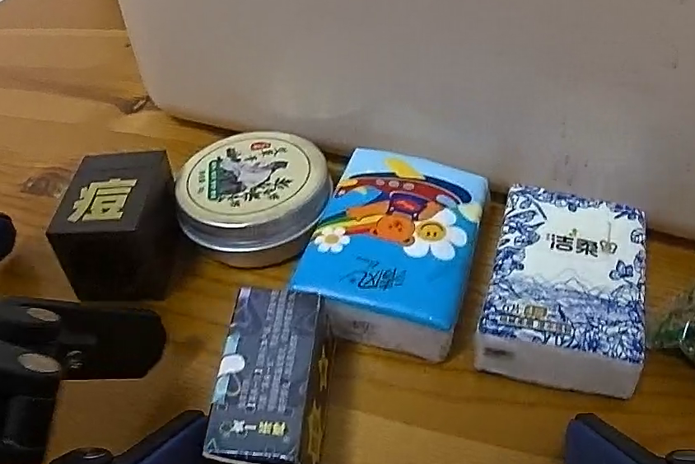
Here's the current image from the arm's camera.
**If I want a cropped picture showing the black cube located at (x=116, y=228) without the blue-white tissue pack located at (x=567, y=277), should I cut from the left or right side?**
Right.

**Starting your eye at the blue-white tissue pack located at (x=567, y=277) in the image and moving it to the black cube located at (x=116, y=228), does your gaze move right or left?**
Left.

